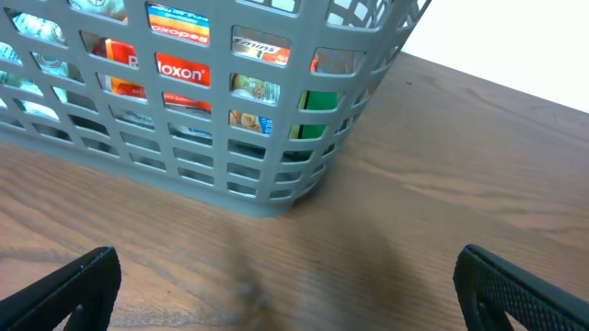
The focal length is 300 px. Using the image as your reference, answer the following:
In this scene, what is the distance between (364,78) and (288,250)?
0.506ft

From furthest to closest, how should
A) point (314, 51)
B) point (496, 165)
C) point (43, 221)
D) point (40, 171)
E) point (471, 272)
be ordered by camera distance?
1. point (496, 165)
2. point (40, 171)
3. point (43, 221)
4. point (314, 51)
5. point (471, 272)

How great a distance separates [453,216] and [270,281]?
7.93 inches

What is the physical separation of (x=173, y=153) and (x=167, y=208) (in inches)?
2.63

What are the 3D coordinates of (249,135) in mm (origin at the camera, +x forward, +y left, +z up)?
(169, 24, 16)

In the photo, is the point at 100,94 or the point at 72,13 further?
the point at 100,94

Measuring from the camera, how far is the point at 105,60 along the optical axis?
5.80 inches

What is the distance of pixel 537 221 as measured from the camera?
0.323 m

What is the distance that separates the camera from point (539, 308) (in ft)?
0.208

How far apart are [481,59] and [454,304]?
1.541 feet

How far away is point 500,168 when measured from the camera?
1.226ft

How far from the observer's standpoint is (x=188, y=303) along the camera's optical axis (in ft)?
0.663

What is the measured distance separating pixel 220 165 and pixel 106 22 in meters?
0.101

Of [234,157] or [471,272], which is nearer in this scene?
[471,272]

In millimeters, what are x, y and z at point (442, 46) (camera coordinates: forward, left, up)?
(537, -273, 214)

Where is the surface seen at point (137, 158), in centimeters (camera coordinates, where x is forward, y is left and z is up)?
(22.4, 11.6, 0.4)

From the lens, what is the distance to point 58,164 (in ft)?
0.831

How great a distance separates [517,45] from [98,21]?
613mm

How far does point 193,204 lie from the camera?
0.833ft

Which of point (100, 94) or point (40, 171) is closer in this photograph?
point (100, 94)

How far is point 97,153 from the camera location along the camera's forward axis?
227mm

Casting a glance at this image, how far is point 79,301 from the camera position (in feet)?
0.254

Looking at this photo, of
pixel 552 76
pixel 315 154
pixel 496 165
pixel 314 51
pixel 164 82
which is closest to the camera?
pixel 314 51
